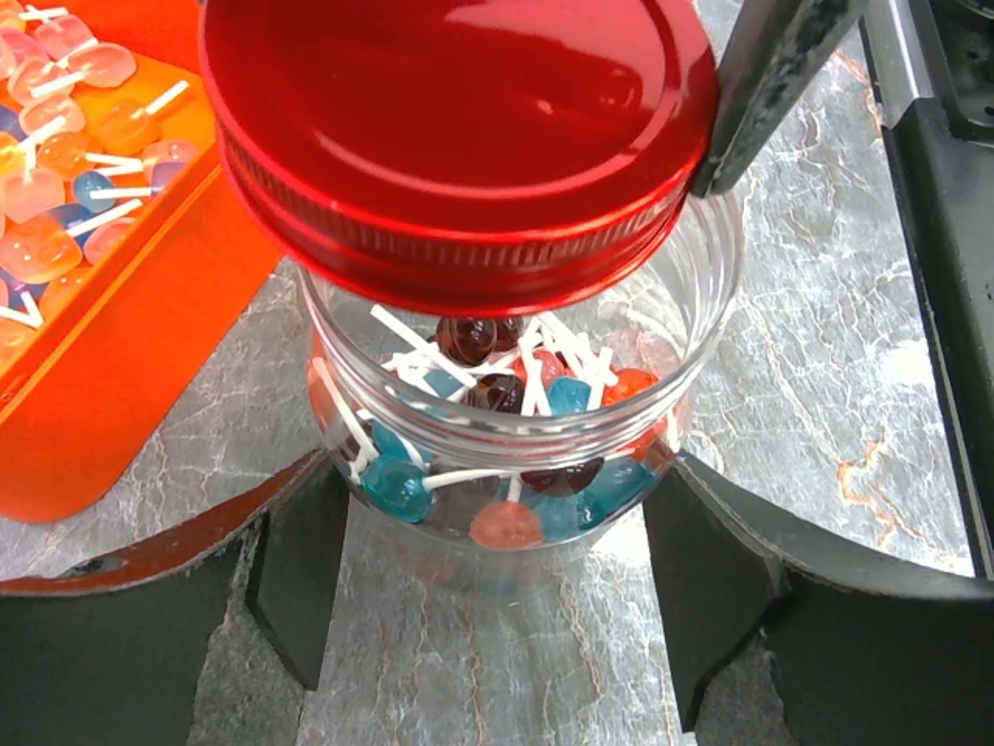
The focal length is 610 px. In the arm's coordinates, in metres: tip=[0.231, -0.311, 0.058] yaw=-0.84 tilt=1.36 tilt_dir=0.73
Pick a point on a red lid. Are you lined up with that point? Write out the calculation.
Red lid: at (454, 156)
Going straight down, the gripper lands at: (499, 451)
Error right in the picture: about -0.005 m
Error up in the picture: about -0.003 m
Picture right, in the arm's axes = (cos(yaw), sin(yaw)) = (cos(-0.84), sin(-0.84)) = (0.667, -0.745)
Picture up, in the arm's axes = (-sin(yaw), cos(yaw)) = (0.745, 0.667)
Move = error right * picture right + error up * picture up = -0.005 * (0.667, -0.745) + (-0.003) * (0.745, 0.667) = (-0.006, 0.002) m
Goal = tip + move = (0.231, -0.311) + (-0.006, 0.002) = (0.225, -0.309) m
Distance to move = sqrt((-0.006)^2 + 0.002^2) = 0.006 m
Lined up (within 0.02 m)? 0.006 < 0.02, so yes
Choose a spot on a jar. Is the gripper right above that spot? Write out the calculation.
Jar: at (564, 474)
Going straight down, the gripper lands at: (499, 451)
Error right in the picture: about 0.012 m
Error up in the picture: about -0.015 m
Picture right, in the arm's axes = (cos(yaw), sin(yaw)) = (cos(-0.84), sin(-0.84)) = (0.667, -0.745)
Picture up, in the arm's axes = (-sin(yaw), cos(yaw)) = (0.745, 0.667)
Move = error right * picture right + error up * picture up = 0.012 * (0.667, -0.745) + (-0.015) * (0.745, 0.667) = (-0.003, -0.019) m
Goal = tip + move = (0.231, -0.311) + (-0.003, -0.019) = (0.228, -0.330) m
Distance to move = sqrt((-0.003)^2 + (-0.019)^2) = 0.019 m
Lined up (within 0.02 m)? 0.019 < 0.02, so yes
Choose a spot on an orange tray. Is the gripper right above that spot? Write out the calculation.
Orange tray: at (104, 369)
Going straight down, the gripper lands at: (499, 451)
Error right in the picture: about -0.108 m
Error up in the picture: about 0.026 m
Picture right, in the arm's axes = (cos(yaw), sin(yaw)) = (cos(-0.84), sin(-0.84)) = (0.667, -0.745)
Picture up, in the arm's axes = (-sin(yaw), cos(yaw)) = (0.745, 0.667)
Move = error right * picture right + error up * picture up = -0.108 * (0.667, -0.745) + 0.026 * (0.745, 0.667) = (-0.053, 0.098) m
Goal = tip + move = (0.231, -0.311) + (-0.053, 0.098) = (0.178, -0.213) m
Distance to move = sqrt((-0.053)^2 + 0.098^2) = 0.111 m
Lined up (within 0.02 m)? 0.111 >= 0.02, so no
